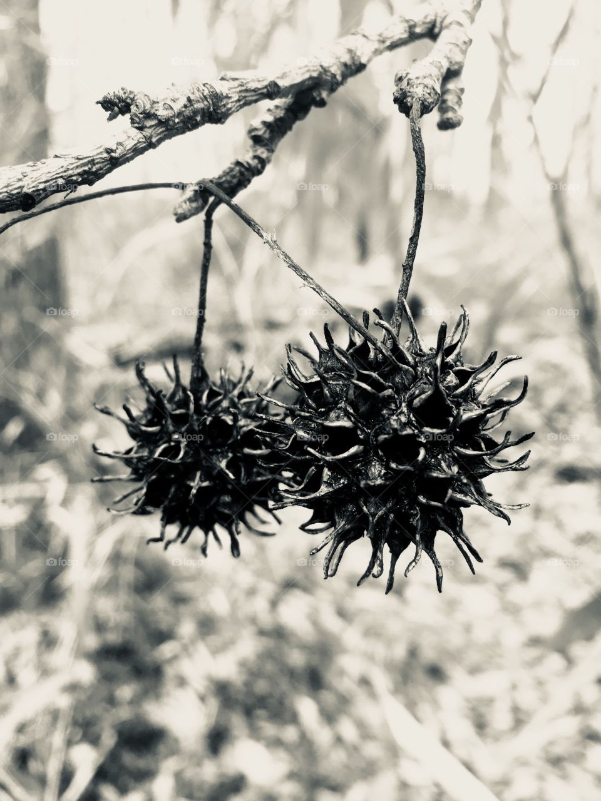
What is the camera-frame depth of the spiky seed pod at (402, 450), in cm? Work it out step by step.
Edges: (385, 321), (385, 594)
Actual span parallel to the image plane ≈ 3.8 cm
Apparent span = 594 − 321 = 273 px
Focal length ≈ 820 px
Depth = focal length × actual span ÷ apparent span = 820 × 3.8 ÷ 273 = 11.4 cm
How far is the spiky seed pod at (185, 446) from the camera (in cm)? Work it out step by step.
Edges: (203, 367), (203, 555)
Actual span parallel to the image plane ≈ 3.1 cm
Apparent span = 555 − 367 = 188 px
Depth = focal length × actual span ÷ apparent span = 820 × 3.1 ÷ 188 = 13.5 cm
